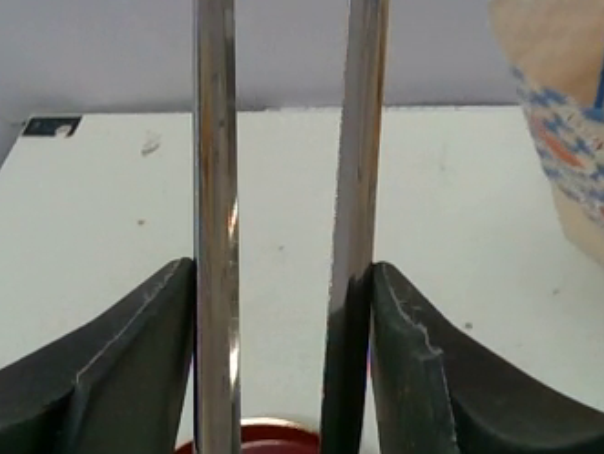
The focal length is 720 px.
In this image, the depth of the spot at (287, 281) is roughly 27.1 in.
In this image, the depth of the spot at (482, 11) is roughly 23.5 in.
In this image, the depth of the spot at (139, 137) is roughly 35.6 in.
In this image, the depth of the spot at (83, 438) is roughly 3.0 in.
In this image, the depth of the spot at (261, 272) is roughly 27.9 in.
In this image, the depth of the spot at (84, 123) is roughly 38.4 in.
